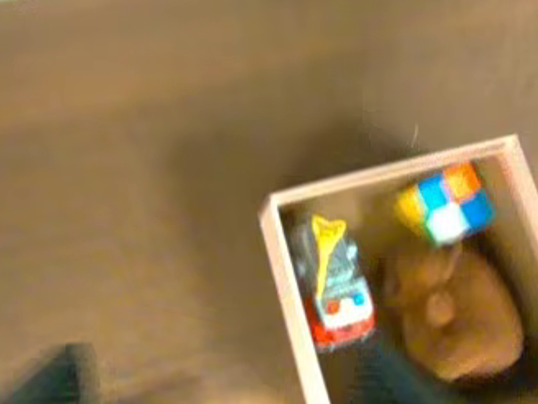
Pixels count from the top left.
Which is nearer to bumping into the bottom border of the picture: the stuffed animal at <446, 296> or the colourful cube at <443, 206>? Answer: the stuffed animal
To move the stuffed animal toward the frame edge it is already nearest, should the wrist yaw left or right? Answer: left
Would the stuffed animal survive a crop that discards the right half of the image? Answer: no
With scissors working down from the picture's top, which of the stuffed animal or the colourful cube at <443, 206> do they reach first? Answer: the colourful cube
